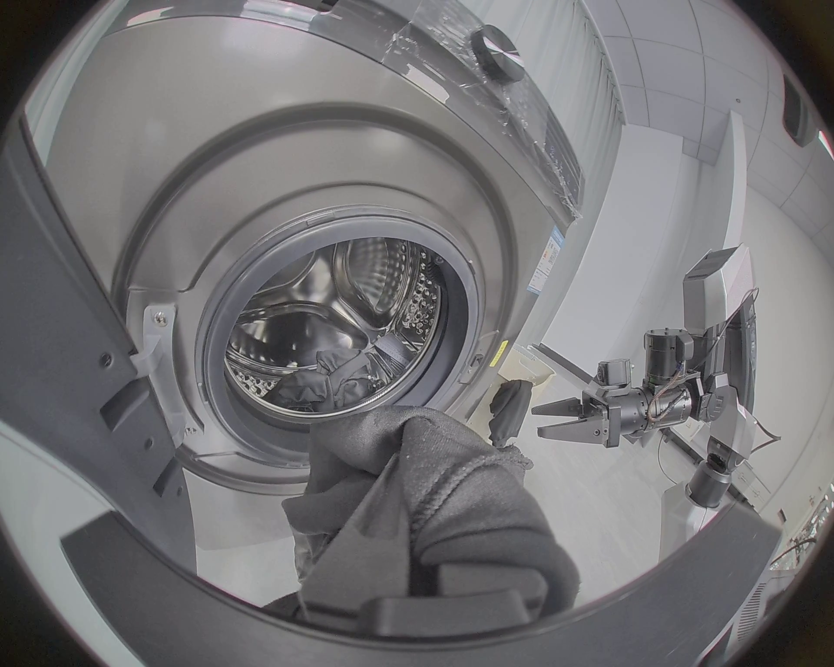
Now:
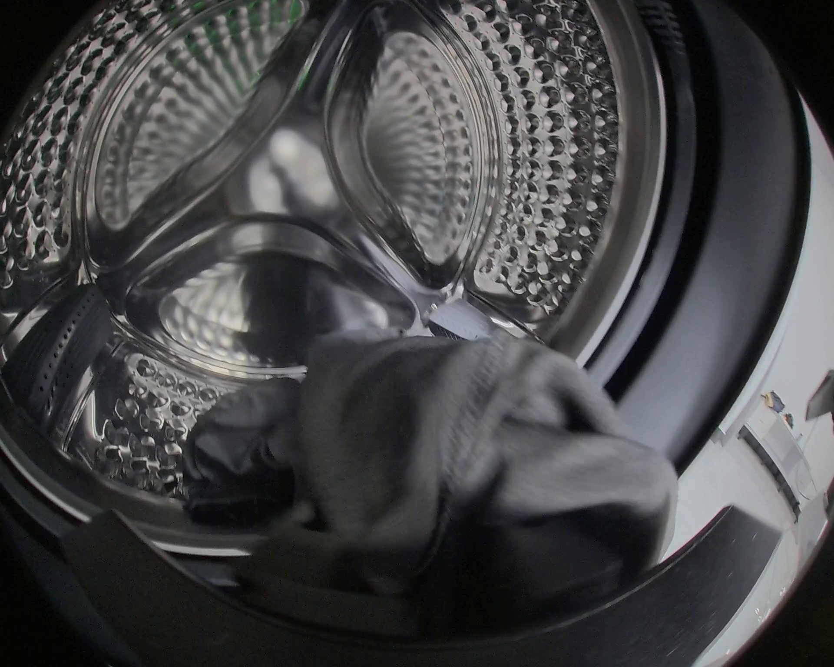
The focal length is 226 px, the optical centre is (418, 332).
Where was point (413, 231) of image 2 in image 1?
[369, 298]
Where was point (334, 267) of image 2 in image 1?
[324, 316]
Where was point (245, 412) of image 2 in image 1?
[294, 381]
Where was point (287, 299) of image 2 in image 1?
[302, 331]
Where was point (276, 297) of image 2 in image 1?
[296, 329]
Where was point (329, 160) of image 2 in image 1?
[330, 274]
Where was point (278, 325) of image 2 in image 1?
[294, 343]
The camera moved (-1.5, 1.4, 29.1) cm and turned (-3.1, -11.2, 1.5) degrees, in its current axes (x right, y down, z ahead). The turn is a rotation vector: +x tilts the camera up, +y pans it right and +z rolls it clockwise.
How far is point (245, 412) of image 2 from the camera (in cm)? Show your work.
Same point in image 1: (294, 381)
Lens distortion: too large to triangulate
Depth by eye ≈ 14.4 cm
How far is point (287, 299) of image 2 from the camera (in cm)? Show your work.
Same point in image 1: (302, 331)
Lens distortion: too large to triangulate
Depth by eye ≈ 24.2 cm
